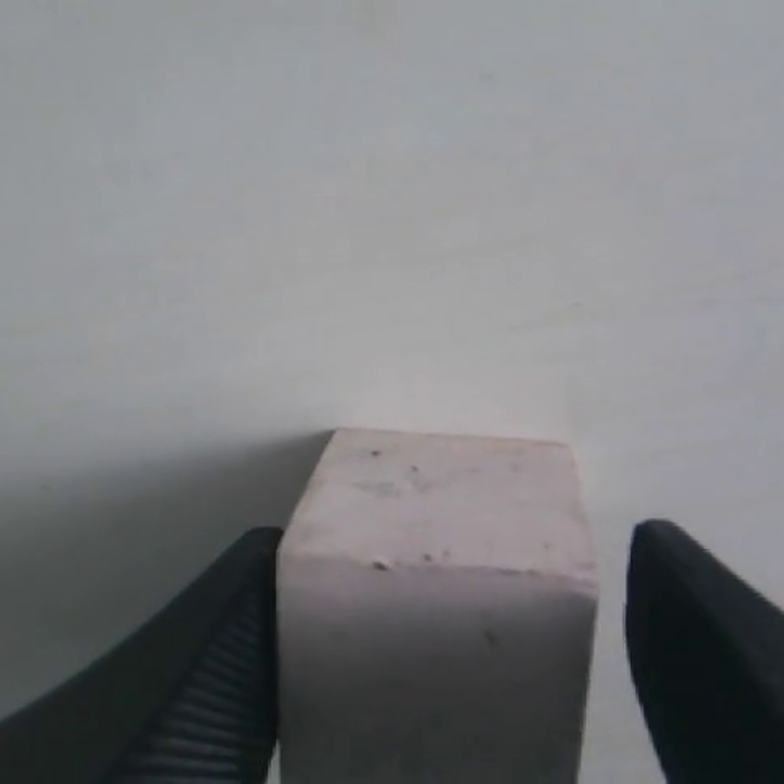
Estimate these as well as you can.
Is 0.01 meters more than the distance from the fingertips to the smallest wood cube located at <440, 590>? No
